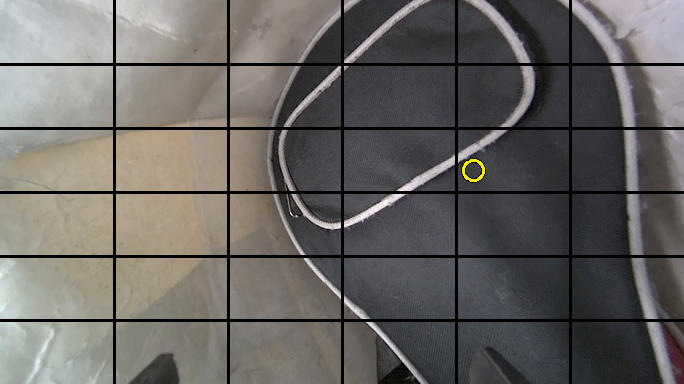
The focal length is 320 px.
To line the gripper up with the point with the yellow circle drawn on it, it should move 0.084 meters right and 0.024 meters up.
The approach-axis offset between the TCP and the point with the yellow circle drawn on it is 0.095 meters.
